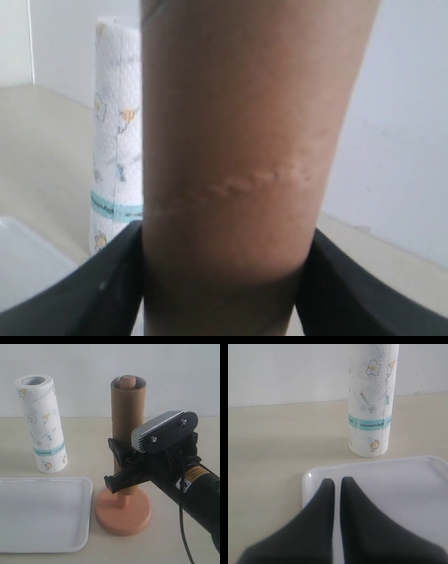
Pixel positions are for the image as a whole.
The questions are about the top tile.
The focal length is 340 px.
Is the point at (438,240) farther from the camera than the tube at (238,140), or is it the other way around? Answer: The point at (438,240) is more distant.
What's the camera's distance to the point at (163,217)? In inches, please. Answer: It's 3.2 in away.
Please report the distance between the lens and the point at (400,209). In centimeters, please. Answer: The camera is 47.7 cm from the point at (400,209).
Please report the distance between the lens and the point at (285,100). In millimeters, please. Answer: Maybe 65 mm.
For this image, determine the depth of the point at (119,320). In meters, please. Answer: It's 0.087 m away.
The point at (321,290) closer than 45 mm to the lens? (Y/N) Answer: N
